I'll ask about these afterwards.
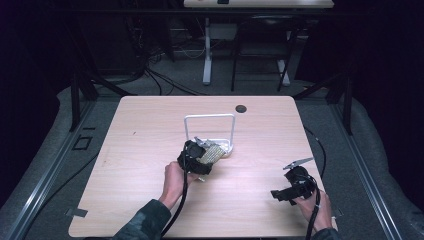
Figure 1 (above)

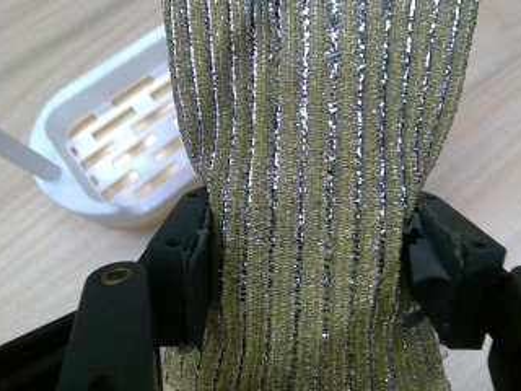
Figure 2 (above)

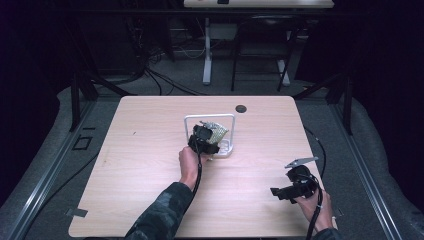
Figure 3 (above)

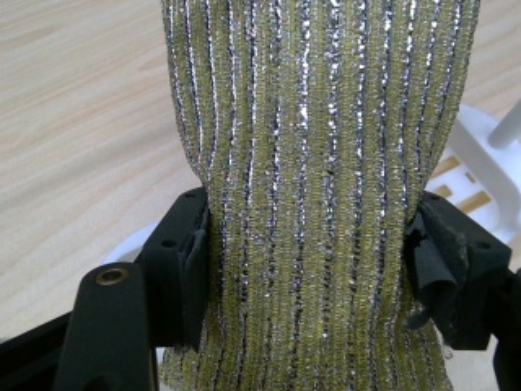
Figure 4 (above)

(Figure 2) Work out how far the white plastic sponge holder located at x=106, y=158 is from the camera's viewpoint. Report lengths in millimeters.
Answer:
158 mm
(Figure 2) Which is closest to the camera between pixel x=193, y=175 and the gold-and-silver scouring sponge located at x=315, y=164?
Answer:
the gold-and-silver scouring sponge located at x=315, y=164
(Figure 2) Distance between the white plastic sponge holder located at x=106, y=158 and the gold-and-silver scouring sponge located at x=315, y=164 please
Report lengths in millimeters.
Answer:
114 mm
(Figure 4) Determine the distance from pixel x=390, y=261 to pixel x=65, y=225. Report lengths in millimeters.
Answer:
145 mm
